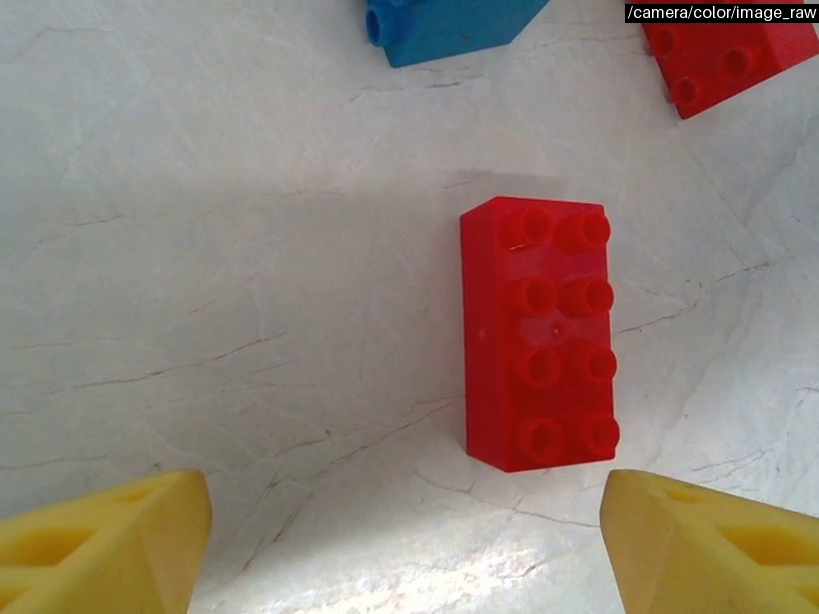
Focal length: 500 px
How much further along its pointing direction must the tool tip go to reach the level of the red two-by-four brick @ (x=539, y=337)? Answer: 34 millimeters.
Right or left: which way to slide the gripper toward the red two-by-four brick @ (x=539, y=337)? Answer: Right.
